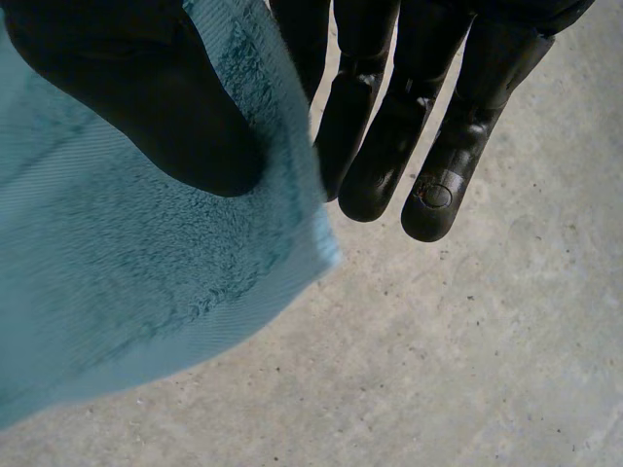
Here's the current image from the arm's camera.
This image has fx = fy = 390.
- Depth estimate for the surface at (332, 284), please. Measure in cm.
= 60.7
- Depth estimate for the surface at (442, 402), please. Measure in cm.
= 66.8
- Depth estimate for the surface at (260, 441), please. Measure in cm.
= 55.9
- Depth estimate for the surface at (396, 418), please. Measure in cm.
= 63.6
- Depth estimate for the surface at (458, 333), please. Measure in cm.
= 68.3
- Depth estimate for the surface at (526, 178), please. Measure in cm.
= 74.1
- Let me know the depth of the surface at (527, 118). Measure in cm.
= 74.5
